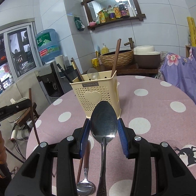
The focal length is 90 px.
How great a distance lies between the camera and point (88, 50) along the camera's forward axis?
43.67 inches

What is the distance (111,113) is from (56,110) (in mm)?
439

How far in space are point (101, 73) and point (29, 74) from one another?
1.068 metres

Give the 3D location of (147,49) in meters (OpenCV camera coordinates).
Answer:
(0.372, -0.368, 0.559)

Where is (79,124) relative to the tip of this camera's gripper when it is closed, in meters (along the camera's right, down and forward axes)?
(-0.081, 0.064, 0.214)

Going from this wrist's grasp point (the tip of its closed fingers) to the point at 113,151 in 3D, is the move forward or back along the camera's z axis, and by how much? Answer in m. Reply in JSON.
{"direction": "forward", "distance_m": 0.086}

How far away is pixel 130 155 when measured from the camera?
6.2 centimetres

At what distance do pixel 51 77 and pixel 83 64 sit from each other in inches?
15.48

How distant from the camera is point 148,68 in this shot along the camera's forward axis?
2.148ft

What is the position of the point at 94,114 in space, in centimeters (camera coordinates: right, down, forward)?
(-0.5, 2.1, 11.7)

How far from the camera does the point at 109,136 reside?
0.110m

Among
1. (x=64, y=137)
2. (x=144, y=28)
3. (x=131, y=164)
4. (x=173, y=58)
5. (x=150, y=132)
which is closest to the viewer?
(x=131, y=164)

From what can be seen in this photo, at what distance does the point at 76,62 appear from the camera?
1012 mm

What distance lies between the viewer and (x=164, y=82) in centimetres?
42.4

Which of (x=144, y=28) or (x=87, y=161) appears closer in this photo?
(x=87, y=161)

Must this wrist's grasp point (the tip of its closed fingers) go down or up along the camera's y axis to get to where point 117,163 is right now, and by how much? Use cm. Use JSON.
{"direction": "down", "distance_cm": 12.4}

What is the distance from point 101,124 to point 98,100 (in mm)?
173

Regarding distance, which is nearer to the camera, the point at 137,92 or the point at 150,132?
the point at 150,132

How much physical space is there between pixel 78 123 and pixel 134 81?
0.394 m

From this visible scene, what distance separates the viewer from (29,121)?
0.573m

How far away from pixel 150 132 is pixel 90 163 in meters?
0.188

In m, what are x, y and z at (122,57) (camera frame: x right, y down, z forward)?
(0.213, -0.362, 0.756)

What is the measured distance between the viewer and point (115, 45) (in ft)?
3.517

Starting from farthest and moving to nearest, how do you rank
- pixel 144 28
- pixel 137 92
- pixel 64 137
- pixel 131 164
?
1. pixel 144 28
2. pixel 137 92
3. pixel 64 137
4. pixel 131 164

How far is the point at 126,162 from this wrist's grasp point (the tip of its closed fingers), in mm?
142

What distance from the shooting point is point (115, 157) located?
7.83 inches
